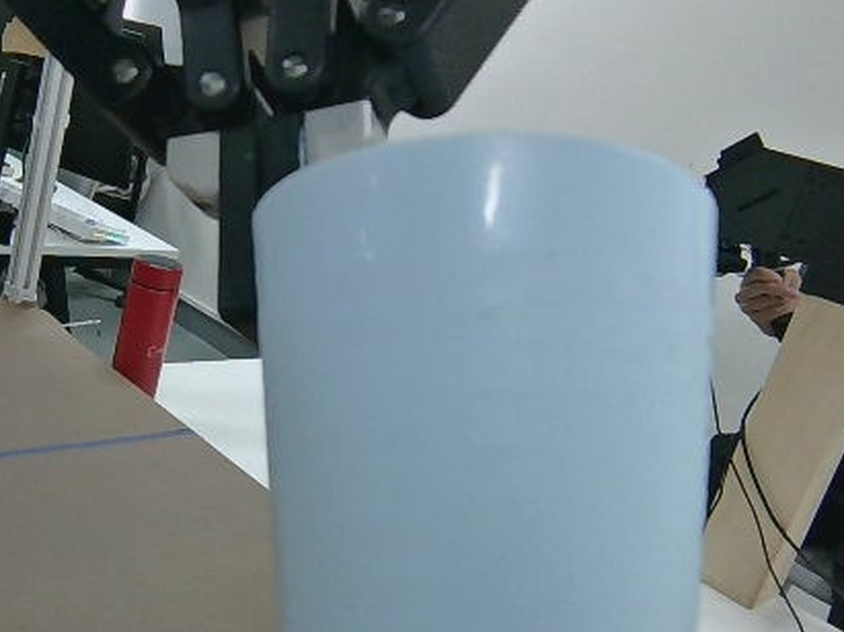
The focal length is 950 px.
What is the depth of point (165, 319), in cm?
121.2
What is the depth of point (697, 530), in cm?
14.0
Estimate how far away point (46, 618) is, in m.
0.682
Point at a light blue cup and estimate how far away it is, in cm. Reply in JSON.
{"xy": [487, 321], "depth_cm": 12.4}
